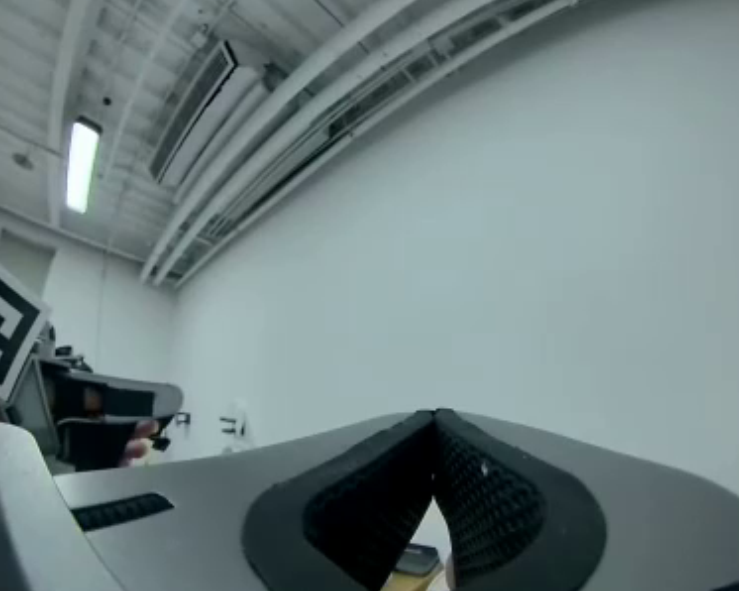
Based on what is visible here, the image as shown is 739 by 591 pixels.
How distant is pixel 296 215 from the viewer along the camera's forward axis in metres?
1.833

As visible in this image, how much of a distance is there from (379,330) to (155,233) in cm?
257.6

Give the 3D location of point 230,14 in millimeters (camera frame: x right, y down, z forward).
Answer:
(-784, -1380, 1128)

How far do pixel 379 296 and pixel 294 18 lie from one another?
1.464 m

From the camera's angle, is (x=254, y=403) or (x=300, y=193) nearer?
(x=254, y=403)

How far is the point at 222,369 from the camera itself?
195.5cm

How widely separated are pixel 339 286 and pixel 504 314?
75.9 cm

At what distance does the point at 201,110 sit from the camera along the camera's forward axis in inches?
56.23

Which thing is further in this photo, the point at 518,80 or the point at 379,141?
the point at 379,141

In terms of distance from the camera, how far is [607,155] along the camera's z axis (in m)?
0.676

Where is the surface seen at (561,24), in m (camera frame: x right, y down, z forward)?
(0.832, -1.254, 0.870)

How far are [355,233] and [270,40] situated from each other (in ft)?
3.823

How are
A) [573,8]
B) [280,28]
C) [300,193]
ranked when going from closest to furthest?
[573,8], [280,28], [300,193]

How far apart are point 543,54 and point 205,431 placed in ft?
9.617

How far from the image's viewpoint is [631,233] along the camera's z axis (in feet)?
1.967

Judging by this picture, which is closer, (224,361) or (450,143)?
(450,143)

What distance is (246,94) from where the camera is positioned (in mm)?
1359

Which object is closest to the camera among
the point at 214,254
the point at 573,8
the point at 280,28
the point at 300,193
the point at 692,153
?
the point at 692,153

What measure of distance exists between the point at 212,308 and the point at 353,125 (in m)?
1.759

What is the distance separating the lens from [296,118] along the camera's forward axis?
1399 millimetres

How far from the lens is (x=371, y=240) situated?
51.07 inches

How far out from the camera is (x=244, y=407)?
166.5 cm

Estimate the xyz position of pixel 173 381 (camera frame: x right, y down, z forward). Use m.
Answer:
(-1.880, 0.831, 2.683)
